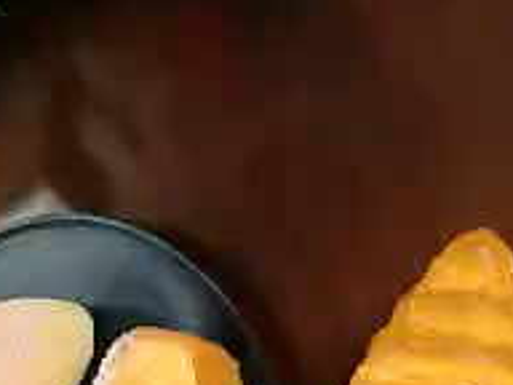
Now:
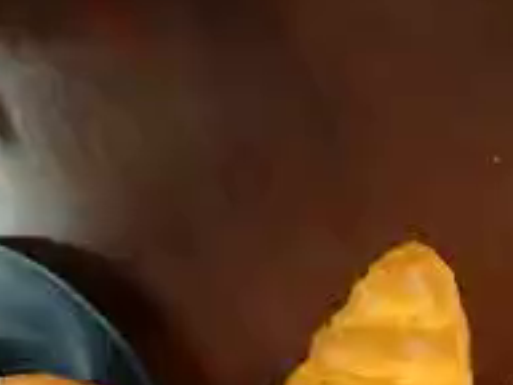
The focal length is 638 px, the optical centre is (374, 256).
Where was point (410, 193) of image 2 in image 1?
[476, 192]
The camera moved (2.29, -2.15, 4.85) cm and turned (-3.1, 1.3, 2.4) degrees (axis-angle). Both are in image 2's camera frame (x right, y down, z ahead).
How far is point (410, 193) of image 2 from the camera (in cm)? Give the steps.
Match in image 1: (476, 192)
Lens distortion: small
Corrected for the turn = (476, 192) rotated by (3.1, -1.3, -2.4) degrees = (458, 153)
Parallax in x = 458 - 410 = 48 px
Pixels from centre = 458 - 374 = 84 px
Depth = (focal length * move right - pixels from centre * move ahead) / parallax = (638 * 2.29 - 84 * 4.85) / 48 = (1461.02 - 407.4) / 48 = 1053.62 / 48 = 22.0 cm
